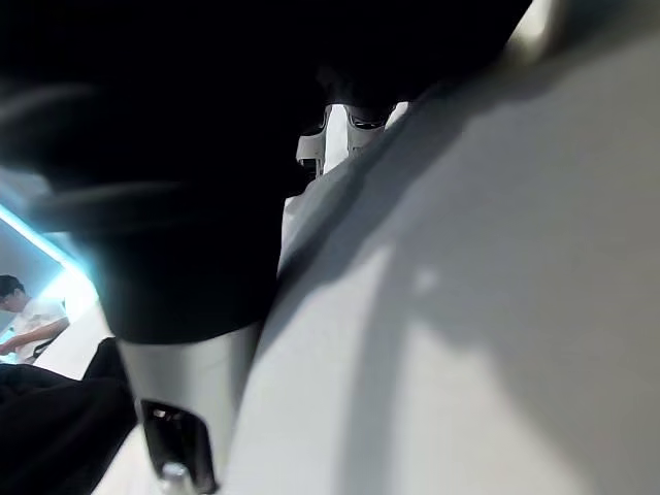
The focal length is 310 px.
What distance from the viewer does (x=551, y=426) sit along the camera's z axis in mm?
44

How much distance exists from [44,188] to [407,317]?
0.069m

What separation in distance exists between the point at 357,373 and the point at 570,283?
0.041m

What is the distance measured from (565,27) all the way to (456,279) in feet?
0.216

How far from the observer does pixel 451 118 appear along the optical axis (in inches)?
3.07

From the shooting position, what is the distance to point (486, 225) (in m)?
0.089

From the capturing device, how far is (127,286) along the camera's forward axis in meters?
0.069

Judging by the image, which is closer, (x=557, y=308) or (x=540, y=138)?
(x=557, y=308)

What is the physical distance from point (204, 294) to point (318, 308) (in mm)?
42

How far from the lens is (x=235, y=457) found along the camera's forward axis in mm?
68

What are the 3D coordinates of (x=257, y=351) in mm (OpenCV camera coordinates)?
(-17, 24, 83)

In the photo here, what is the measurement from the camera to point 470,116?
7.6cm

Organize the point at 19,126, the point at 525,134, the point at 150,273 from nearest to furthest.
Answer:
the point at 19,126 < the point at 150,273 < the point at 525,134

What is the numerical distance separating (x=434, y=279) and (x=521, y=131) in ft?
0.152

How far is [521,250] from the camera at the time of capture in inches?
2.28

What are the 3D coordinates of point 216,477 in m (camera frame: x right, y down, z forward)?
(-0.047, 0.096, 0.138)

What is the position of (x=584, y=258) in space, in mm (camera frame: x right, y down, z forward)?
(54, 0, 64)

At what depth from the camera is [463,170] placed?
84mm

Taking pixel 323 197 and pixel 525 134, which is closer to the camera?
pixel 525 134

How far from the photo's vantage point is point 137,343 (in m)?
0.078

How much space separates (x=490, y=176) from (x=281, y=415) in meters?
0.088

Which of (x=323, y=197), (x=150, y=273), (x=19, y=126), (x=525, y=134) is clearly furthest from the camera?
(x=323, y=197)

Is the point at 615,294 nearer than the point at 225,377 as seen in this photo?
Yes
